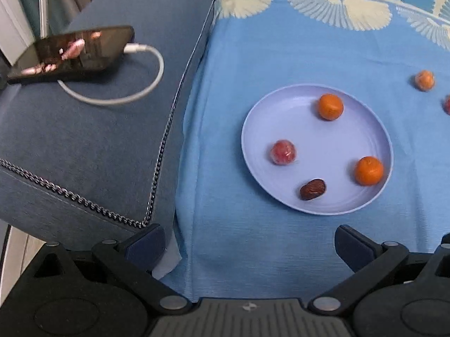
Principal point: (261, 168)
Where in 3D space is the brown date, relative to the camera? Use the camera axes x right, y down, z forward and give the answer in m.
[0.069, 0.031, 0.291]
In the camera's frame, with x right, y down, z forward, what is the (x, y, z) position of the phone in m?
[-0.186, -0.113, 0.206]
